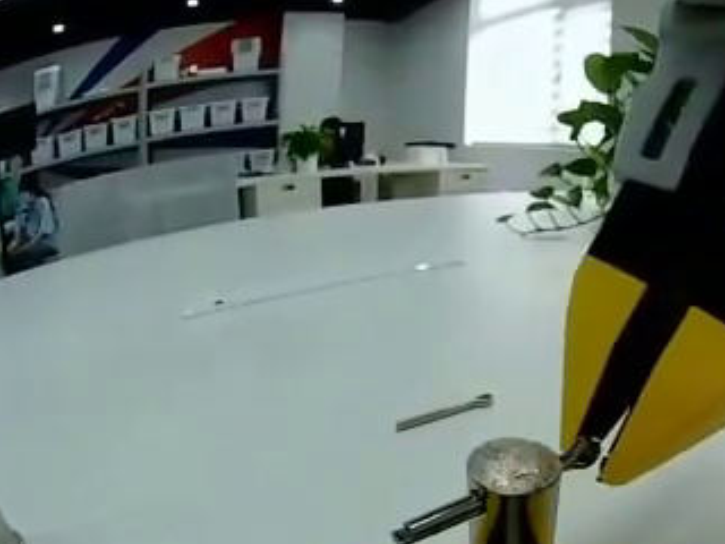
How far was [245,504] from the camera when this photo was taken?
171 millimetres

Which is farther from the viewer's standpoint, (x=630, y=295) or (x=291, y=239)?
(x=291, y=239)

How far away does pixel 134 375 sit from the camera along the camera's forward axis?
30.0 cm

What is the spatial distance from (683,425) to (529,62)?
3.90 m

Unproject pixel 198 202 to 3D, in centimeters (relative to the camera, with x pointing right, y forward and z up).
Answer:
(-37.0, 102.0, 16.0)

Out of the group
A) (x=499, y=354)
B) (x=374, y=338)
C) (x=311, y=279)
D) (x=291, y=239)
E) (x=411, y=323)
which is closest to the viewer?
(x=499, y=354)

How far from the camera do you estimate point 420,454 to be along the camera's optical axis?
19.3 cm

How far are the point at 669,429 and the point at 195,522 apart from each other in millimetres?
168

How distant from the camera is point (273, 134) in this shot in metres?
5.11

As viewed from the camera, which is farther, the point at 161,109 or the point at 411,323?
the point at 161,109

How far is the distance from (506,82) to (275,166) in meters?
2.56

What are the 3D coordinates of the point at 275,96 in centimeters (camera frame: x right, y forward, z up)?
(-105.9, 507.6, 194.7)

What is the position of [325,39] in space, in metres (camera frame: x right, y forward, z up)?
(-0.592, 5.167, 2.698)

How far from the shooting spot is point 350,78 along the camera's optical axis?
5.29 m

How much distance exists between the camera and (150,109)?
465.4cm

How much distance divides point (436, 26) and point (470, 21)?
62.5 cm

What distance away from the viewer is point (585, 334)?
10.0 cm

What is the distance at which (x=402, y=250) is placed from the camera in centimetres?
58.1

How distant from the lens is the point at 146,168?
994 mm

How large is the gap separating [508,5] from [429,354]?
13.665 feet

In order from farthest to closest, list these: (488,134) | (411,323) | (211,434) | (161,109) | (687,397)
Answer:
(161,109) > (488,134) > (411,323) > (211,434) > (687,397)

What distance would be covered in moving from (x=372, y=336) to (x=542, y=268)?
241mm

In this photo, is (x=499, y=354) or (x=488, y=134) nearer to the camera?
(x=499, y=354)
